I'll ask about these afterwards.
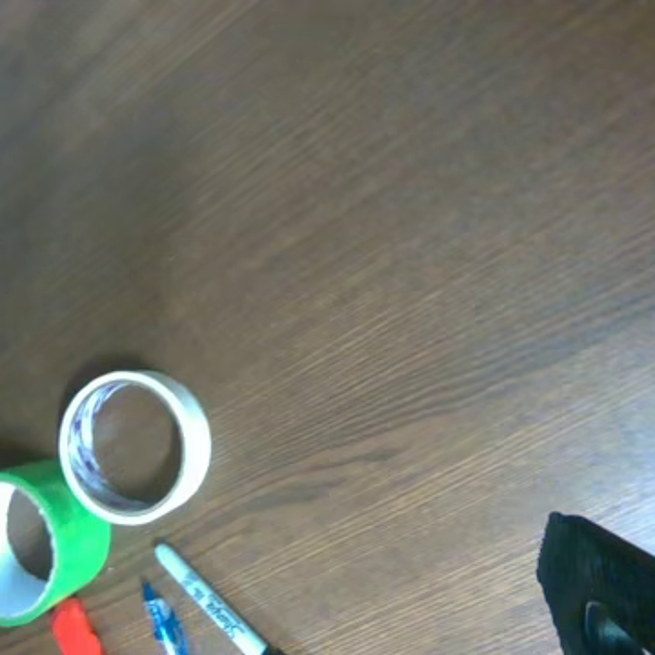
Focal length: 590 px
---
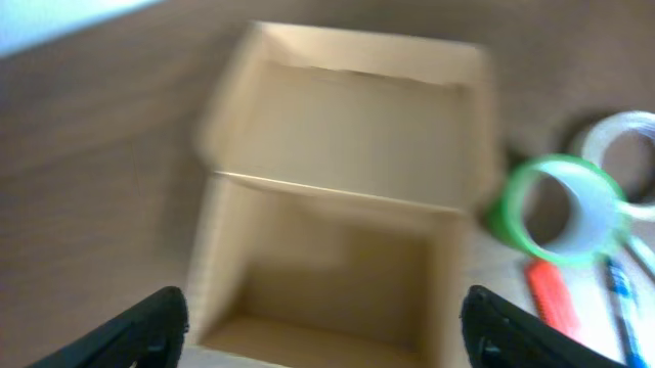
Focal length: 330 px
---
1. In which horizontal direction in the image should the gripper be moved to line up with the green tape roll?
right
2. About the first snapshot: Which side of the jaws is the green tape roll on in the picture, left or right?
left
